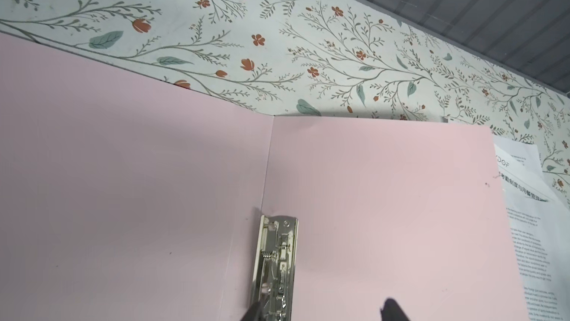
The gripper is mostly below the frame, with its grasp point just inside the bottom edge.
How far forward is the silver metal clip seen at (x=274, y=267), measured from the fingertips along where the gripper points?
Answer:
Still 9.2 cm.
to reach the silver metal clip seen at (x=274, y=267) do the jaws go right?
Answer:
No
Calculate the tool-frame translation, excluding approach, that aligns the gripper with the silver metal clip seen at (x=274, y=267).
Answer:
The gripper should go 3.9 cm left and 7.3 cm down.
